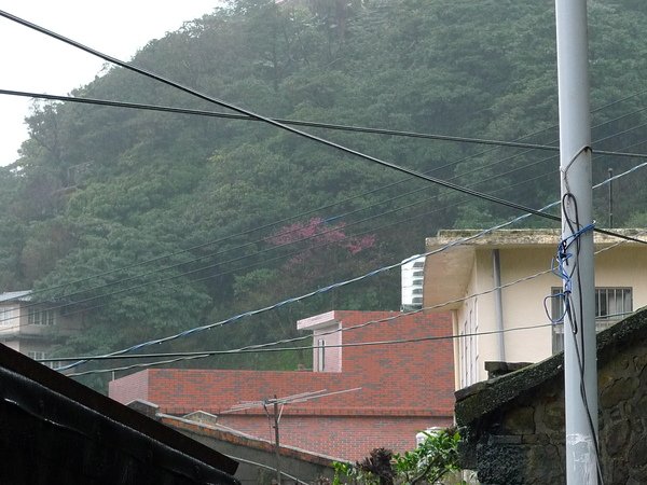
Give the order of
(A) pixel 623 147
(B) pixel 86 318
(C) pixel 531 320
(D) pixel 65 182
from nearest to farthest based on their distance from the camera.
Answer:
(C) pixel 531 320 < (A) pixel 623 147 < (B) pixel 86 318 < (D) pixel 65 182

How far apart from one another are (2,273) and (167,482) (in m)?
60.4

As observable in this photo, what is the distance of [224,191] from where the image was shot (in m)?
59.5

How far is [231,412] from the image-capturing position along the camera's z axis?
33719 millimetres

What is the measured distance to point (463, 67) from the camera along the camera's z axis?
6072cm

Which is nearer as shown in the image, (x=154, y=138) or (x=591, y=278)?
(x=591, y=278)

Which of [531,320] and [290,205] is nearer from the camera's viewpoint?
[531,320]

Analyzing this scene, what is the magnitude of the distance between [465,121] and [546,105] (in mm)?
7195

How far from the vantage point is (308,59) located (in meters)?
72.1

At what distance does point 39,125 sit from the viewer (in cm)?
7219

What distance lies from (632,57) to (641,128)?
5.16 m

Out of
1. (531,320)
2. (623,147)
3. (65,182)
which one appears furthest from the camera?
(65,182)

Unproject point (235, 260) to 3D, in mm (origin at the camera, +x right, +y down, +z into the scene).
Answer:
(-4179, 846, 59375)

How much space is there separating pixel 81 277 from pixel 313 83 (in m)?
15.7

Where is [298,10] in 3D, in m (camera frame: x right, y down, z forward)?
(-1.57, -14.42, 77.50)

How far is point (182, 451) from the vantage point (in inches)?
229

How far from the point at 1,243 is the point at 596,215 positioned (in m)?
32.6

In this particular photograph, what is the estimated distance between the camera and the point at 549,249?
1683 centimetres

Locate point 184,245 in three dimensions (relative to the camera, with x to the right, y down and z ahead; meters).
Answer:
(-6.55, 0.13, 59.03)

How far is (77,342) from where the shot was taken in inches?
2250

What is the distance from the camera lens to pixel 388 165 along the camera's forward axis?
33.2 feet

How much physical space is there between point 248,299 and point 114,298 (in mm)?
6247

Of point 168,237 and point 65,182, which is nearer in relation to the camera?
point 168,237
